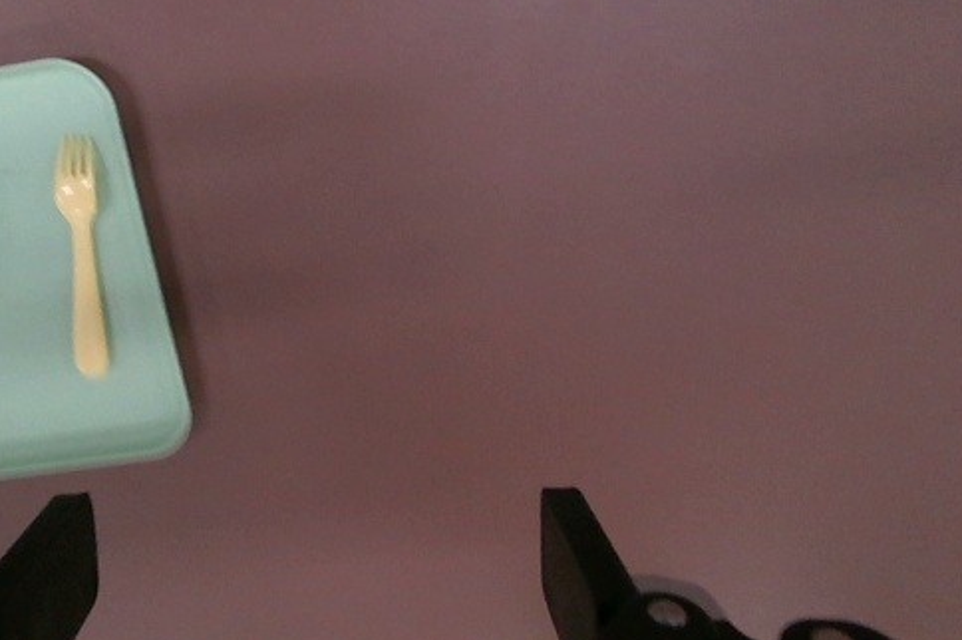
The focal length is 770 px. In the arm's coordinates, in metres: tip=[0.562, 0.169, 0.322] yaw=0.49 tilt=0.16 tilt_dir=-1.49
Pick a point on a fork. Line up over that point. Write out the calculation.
Fork: at (84, 279)
Going straight down, the gripper lands at: (379, 191)
Gap right in the picture: about -0.187 m
Gap up in the picture: about -0.055 m
Picture right, in the arm's axes = (cos(yaw), sin(yaw)) = (cos(0.49), sin(0.49)) = (0.882, 0.471)
Picture up, in the arm's axes = (-sin(yaw), cos(yaw)) = (-0.471, 0.882)
Move = gap right * picture right + gap up * picture up = -0.187 * (0.882, 0.471) + (-0.055) * (-0.471, 0.882) = (-0.139, -0.137) m
Goal = tip + move = (0.562, 0.169) + (-0.139, -0.137) = (0.423, 0.032) m
Length of the move = sqrt((-0.139)^2 + (-0.137)^2) = 0.195 m
Lined up before the move (within 0.02 m)? 0.195 >= 0.02, so no
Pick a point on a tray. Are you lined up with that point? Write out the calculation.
Tray: at (30, 432)
Going straight down, the gripper lands at: (379, 191)
Gap right in the picture: about -0.240 m
Gap up in the picture: about -0.168 m
Picture right, in the arm's axes = (cos(yaw), sin(yaw)) = (cos(0.49), sin(0.49)) = (0.882, 0.471)
Picture up, in the arm's axes = (-sin(yaw), cos(yaw)) = (-0.471, 0.882)
Move = gap right * picture right + gap up * picture up = -0.240 * (0.882, 0.471) + (-0.168) * (-0.471, 0.882) = (-0.133, -0.261) m
Goal = tip + move = (0.562, 0.169) + (-0.133, -0.261) = (0.429, -0.092) m
Length of the move = sqrt((-0.133)^2 + (-0.261)^2) = 0.293 m
Lined up (within 0.02 m)? 0.293 >= 0.02, so no
